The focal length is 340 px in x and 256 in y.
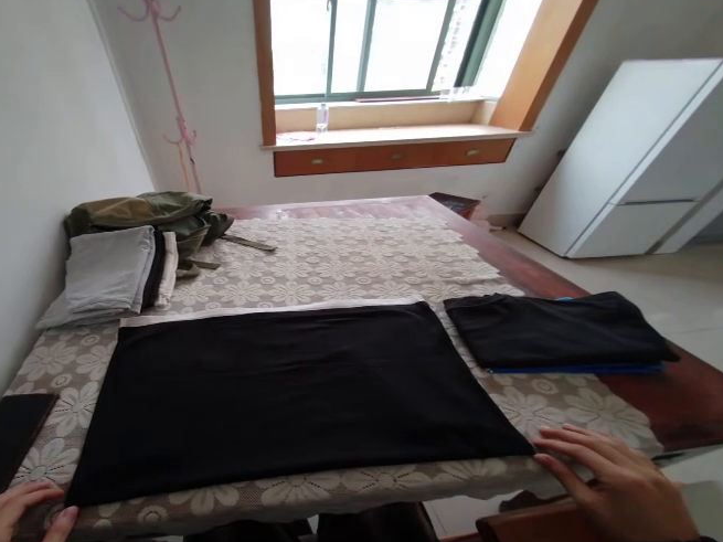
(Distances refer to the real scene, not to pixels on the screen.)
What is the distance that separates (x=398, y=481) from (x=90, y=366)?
47.0cm

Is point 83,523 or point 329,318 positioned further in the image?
point 329,318

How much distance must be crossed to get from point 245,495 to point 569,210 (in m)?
2.70

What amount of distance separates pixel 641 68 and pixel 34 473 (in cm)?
265.7

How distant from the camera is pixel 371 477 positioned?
372 mm

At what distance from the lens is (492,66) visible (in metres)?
2.75

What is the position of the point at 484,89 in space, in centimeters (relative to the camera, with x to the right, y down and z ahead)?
(74.3, -157.1, 271.0)

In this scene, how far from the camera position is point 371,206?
1.16 meters

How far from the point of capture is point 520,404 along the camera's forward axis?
1.654 feet

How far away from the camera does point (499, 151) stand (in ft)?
8.61

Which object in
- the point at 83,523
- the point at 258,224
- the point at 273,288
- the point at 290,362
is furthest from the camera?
the point at 258,224

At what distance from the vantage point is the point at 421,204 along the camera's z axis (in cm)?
120.0

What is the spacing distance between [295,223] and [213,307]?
1.557ft

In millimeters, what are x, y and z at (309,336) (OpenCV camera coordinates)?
(-84, 138, 537)

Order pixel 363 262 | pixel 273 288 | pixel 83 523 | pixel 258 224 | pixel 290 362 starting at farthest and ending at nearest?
pixel 258 224
pixel 363 262
pixel 273 288
pixel 290 362
pixel 83 523

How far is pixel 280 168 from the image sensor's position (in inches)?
80.37

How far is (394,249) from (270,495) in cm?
69.4

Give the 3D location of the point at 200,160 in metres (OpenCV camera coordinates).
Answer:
(-0.834, -0.764, 1.703)

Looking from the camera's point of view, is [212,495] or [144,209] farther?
[144,209]

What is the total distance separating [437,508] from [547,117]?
2.66 meters

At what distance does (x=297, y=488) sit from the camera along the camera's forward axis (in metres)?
0.34

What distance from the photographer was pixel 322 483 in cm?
35.3
